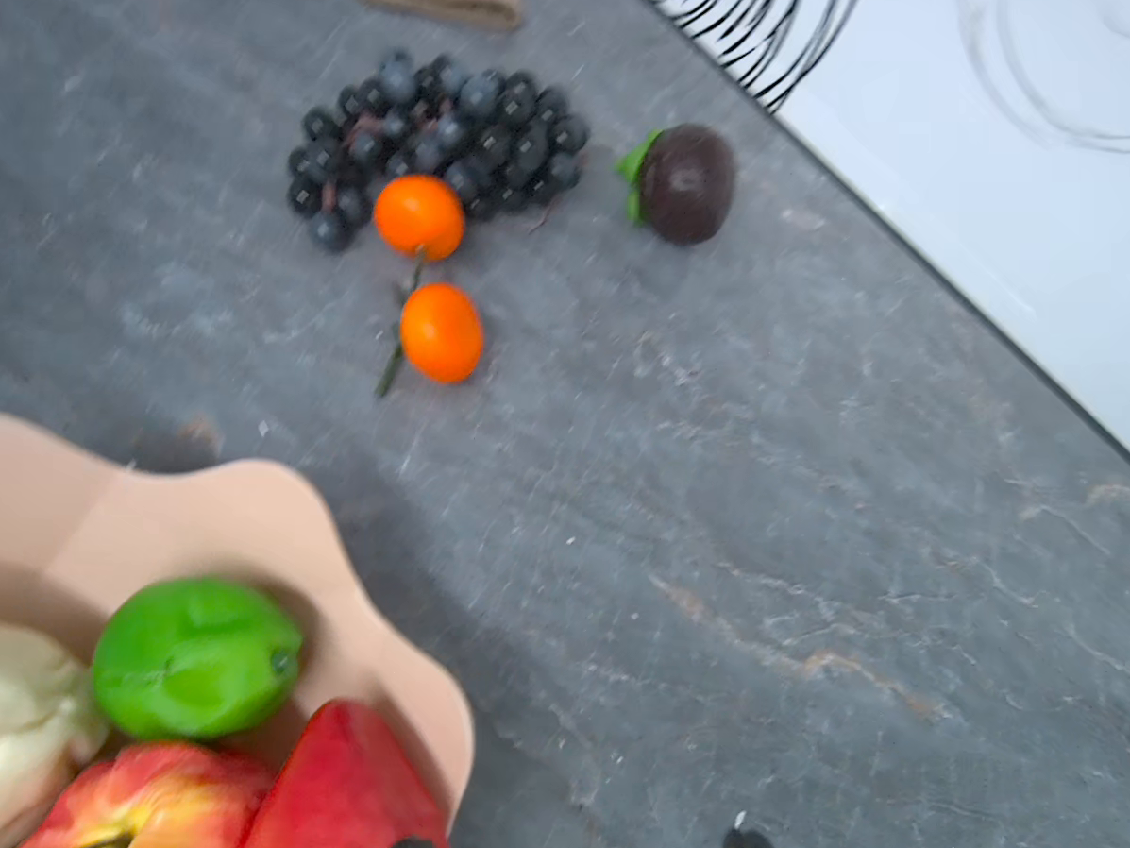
**Splitting the image with a vertical line between the dark-brown round plastic fruit near column 687, row 166 and the green lime near column 196, row 658, is the green lime near column 196, row 658 in the left or right part?**
Left.

**Suppose each object is pasted where the other one was. Is the dark-brown round plastic fruit near column 687, row 166 now to the right or left of the green lime near column 196, row 658?**
Left.

**If the image is read out row by row starting from the top, is the dark-brown round plastic fruit near column 687, row 166 reached after the green lime near column 196, row 658?**
No.

**Suppose a cable pulls the green lime near column 196, row 658 and the dark-brown round plastic fruit near column 687, row 166 toward the lens at the same speed. Does the dark-brown round plastic fruit near column 687, row 166 arrive first?**
No.

**A time-of-flight sensor at the camera times light round trips. Which gives the longer round trip: the dark-brown round plastic fruit near column 687, row 166 or the green lime near column 196, row 658?**
The dark-brown round plastic fruit.

